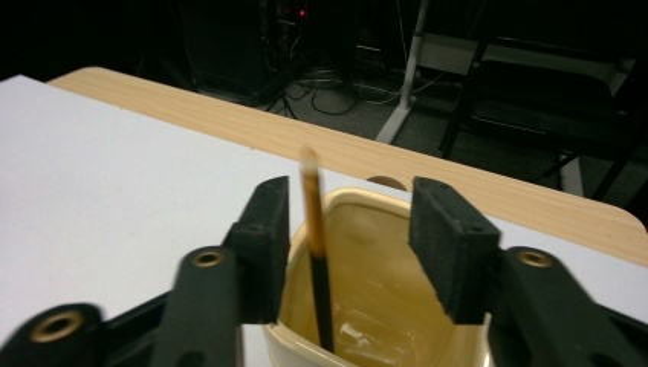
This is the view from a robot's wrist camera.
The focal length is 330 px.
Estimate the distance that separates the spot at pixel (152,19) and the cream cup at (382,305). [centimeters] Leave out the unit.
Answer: 149.4
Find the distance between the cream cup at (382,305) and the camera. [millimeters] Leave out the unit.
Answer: 197
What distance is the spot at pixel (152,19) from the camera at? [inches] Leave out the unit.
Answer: 51.1
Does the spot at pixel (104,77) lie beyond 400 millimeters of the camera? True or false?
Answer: True.
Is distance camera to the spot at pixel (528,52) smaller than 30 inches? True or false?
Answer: False.
